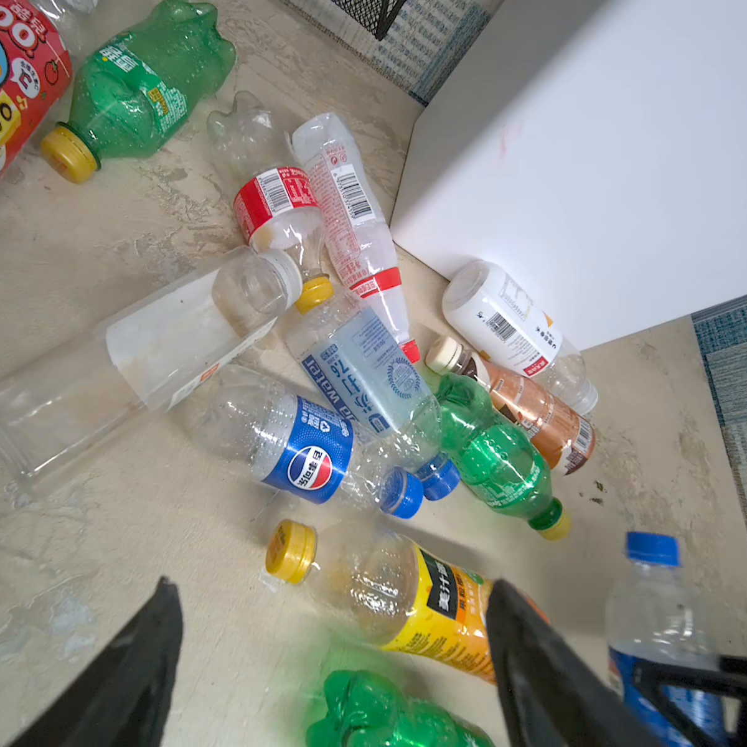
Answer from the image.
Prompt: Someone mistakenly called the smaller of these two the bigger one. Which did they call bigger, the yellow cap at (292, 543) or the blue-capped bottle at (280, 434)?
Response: the yellow cap

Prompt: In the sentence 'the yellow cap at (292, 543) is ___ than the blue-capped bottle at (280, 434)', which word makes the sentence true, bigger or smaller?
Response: smaller

